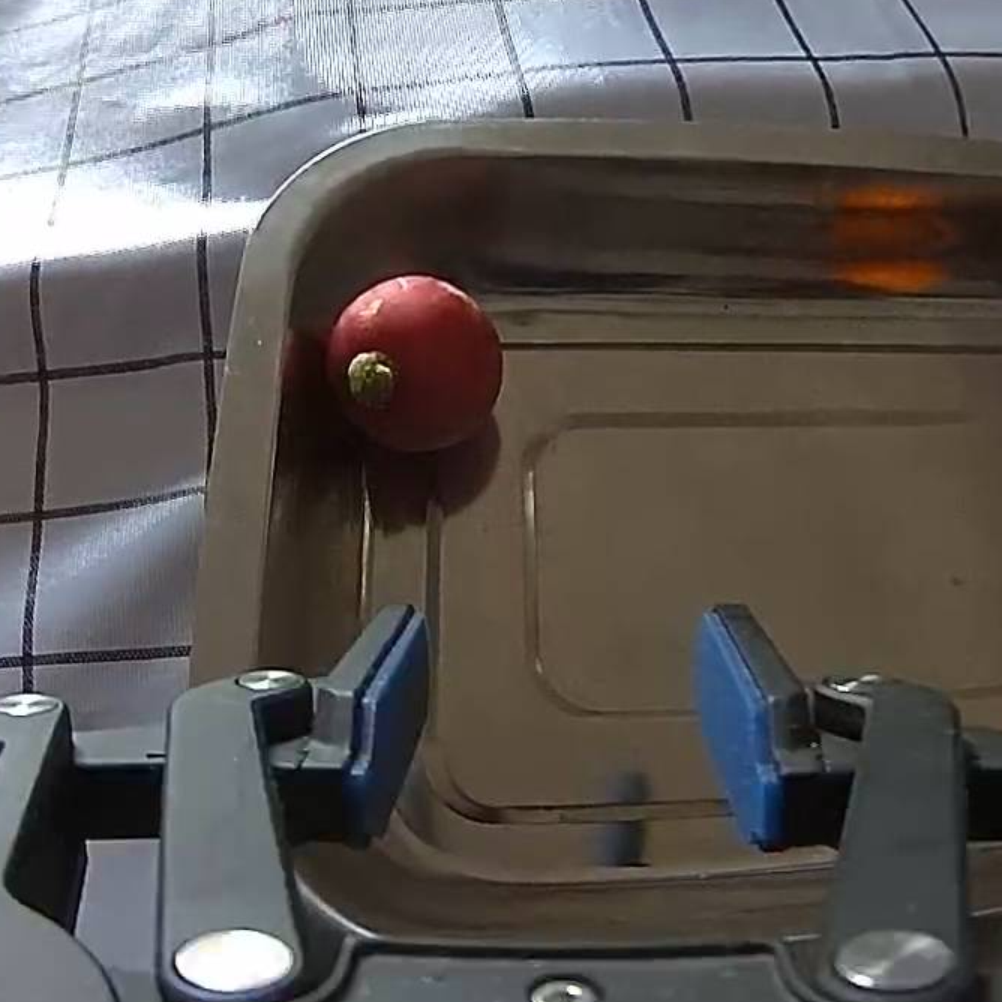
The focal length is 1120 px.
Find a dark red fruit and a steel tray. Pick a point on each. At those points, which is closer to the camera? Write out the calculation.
Dark red fruit: at (411, 350), depth ~ 21.2 cm
Steel tray: at (971, 411), depth ~ 25.2 cm
Depths: 21.2 < 25.2
Closer to the camera: dark red fruit
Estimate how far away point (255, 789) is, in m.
0.082
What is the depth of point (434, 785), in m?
0.197
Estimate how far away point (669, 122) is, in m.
0.251
